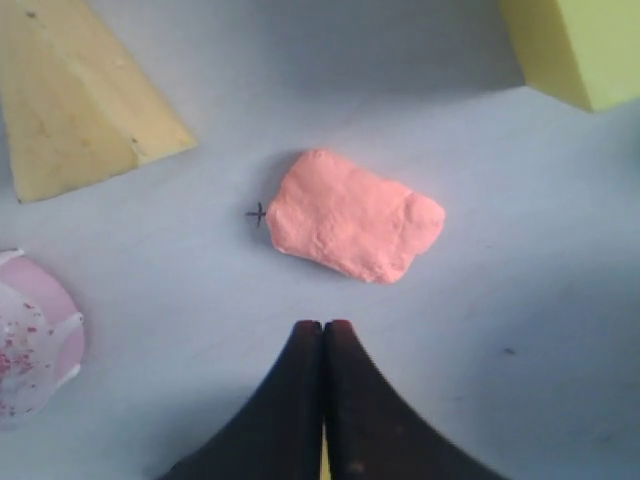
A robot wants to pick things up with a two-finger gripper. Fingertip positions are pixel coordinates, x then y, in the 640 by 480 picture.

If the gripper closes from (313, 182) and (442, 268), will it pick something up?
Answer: No

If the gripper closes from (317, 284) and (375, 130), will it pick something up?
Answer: Yes

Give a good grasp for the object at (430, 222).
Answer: [[322, 284], [386, 137]]

